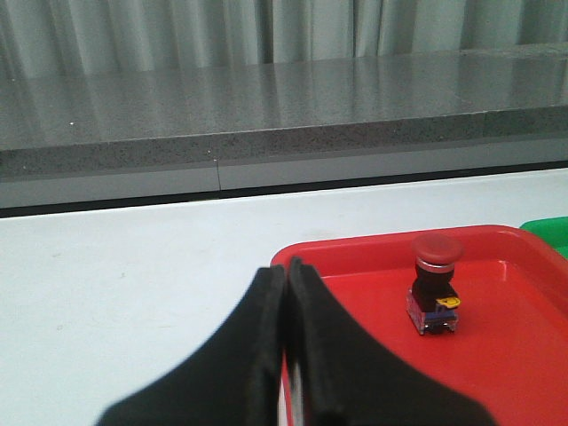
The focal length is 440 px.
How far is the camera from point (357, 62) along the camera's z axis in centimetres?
105.5

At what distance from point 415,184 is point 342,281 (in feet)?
0.863

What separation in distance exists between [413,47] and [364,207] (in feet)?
2.493

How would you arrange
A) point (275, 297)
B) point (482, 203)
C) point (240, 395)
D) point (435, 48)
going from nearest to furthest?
point (240, 395), point (275, 297), point (482, 203), point (435, 48)

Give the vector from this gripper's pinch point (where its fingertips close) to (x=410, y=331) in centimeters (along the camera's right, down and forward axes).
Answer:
(10.6, 8.1, 25.3)

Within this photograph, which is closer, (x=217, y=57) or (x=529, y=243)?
(x=529, y=243)

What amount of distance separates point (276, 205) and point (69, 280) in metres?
0.264

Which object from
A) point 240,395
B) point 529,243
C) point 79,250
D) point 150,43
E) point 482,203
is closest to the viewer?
point 240,395

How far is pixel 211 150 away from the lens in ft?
1.949

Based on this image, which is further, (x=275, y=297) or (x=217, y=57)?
(x=217, y=57)

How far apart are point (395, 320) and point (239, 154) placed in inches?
12.46

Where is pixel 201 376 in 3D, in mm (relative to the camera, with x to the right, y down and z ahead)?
(-12, 26, 63)

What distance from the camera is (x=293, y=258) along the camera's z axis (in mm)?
420

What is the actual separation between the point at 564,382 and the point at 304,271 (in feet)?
1.000

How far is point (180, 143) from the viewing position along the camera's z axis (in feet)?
1.919

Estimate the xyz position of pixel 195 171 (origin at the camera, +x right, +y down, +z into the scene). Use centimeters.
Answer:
(-12.3, -3.2, 60.8)

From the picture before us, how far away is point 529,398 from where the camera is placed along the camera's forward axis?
30.3 cm

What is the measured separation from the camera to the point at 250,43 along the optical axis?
3.521 ft

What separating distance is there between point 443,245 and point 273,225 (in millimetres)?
245

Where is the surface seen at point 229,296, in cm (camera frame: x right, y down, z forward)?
(-5.4, 9.9, 42.6)

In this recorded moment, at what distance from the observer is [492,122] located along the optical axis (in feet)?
2.011

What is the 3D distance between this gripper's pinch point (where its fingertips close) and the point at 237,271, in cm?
35.5

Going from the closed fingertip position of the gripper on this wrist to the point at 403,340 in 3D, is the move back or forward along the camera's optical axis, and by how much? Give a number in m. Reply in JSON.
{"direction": "forward", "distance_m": 0.244}

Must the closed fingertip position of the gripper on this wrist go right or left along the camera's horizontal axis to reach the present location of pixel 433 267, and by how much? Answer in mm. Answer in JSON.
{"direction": "right", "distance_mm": 116}

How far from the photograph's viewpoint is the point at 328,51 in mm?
1103

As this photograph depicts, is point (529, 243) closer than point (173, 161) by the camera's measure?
Yes

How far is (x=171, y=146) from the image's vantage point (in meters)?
0.586
